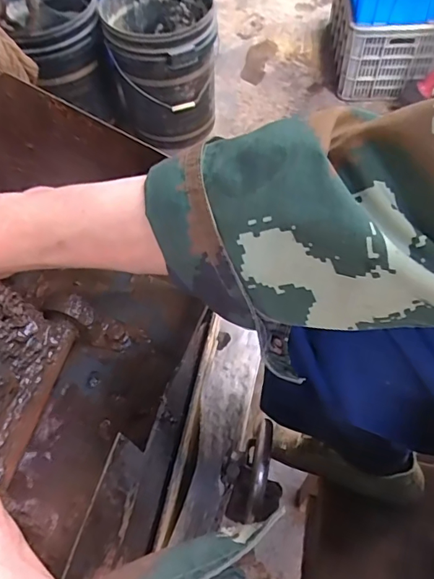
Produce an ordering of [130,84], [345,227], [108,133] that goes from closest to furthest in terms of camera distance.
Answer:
1. [345,227]
2. [108,133]
3. [130,84]

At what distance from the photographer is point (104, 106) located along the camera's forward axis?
1.679 m

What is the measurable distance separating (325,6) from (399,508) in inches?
100.70

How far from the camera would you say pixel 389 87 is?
1847mm

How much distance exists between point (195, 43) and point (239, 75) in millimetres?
630

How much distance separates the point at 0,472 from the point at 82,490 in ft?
0.247

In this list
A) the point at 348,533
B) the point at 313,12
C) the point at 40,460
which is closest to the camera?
the point at 40,460

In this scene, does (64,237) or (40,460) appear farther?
(40,460)

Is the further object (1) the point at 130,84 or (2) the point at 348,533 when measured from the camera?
(1) the point at 130,84

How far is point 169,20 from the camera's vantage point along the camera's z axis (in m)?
1.741

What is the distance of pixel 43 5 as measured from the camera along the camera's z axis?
167.0 centimetres

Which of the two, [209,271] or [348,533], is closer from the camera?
[209,271]

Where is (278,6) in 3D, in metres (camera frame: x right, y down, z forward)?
(0.312, -1.419, 2.367)

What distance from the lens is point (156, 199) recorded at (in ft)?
0.748

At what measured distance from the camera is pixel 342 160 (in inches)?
8.39

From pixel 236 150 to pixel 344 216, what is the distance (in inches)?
2.46

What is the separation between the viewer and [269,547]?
1.037 meters

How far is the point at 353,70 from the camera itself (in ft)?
5.933

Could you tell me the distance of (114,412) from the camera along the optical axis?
482mm

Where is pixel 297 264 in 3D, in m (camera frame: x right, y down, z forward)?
(0.038, -0.012, 0.215)

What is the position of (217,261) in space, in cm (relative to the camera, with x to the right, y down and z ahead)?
(0.0, -1.3, 22.0)

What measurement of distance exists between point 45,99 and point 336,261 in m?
0.319

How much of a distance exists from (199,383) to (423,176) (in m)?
0.295
